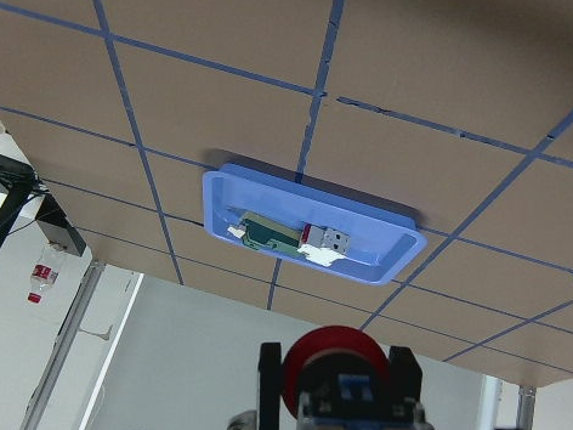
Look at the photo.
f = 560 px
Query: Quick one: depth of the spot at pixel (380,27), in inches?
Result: 19.8 in
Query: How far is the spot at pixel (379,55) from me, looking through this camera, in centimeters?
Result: 53.5 cm
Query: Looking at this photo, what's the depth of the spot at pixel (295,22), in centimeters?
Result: 52.6 cm
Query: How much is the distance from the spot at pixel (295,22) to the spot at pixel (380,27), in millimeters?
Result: 78 mm
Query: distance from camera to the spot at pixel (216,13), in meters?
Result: 0.544 m
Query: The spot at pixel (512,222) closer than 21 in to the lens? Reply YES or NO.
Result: NO
